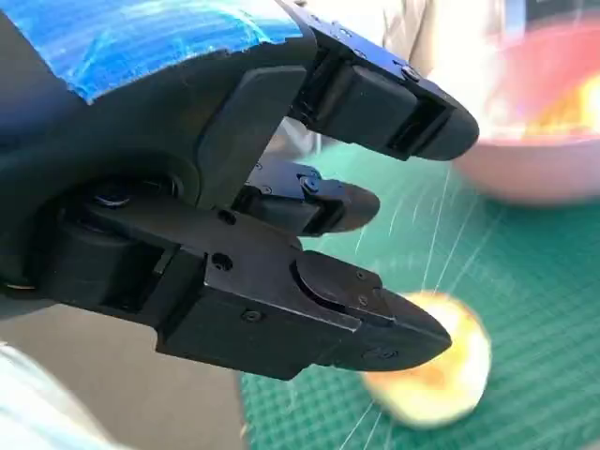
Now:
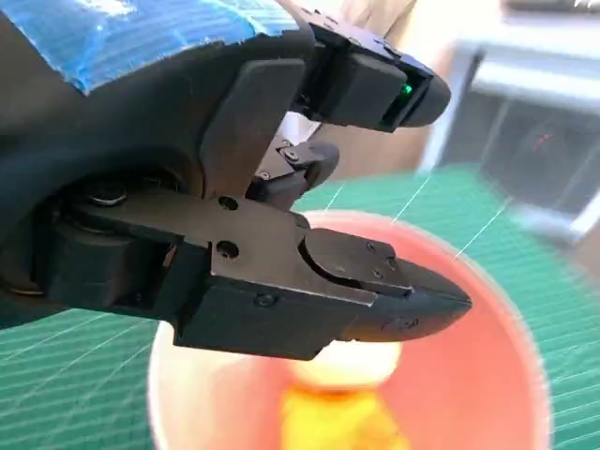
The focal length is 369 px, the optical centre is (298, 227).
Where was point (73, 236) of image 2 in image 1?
on the gripper
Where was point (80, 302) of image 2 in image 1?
on the gripper
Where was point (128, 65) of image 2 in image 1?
moved
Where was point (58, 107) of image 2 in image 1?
on the gripper
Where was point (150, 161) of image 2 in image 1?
on the gripper
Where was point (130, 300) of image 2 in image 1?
on the gripper
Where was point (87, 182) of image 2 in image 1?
on the gripper
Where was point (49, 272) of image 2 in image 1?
on the gripper
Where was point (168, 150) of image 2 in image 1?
on the gripper
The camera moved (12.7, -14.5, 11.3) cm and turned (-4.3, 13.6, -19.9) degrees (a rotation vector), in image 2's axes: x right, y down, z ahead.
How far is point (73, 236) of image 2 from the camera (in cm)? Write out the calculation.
Match in image 1: it moves with the camera, so can't triangulate
Depth by eye ≈ 5.5 cm
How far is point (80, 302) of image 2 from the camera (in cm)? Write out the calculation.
Match in image 1: it moves with the camera, so can't triangulate
Depth by eye ≈ 6.2 cm
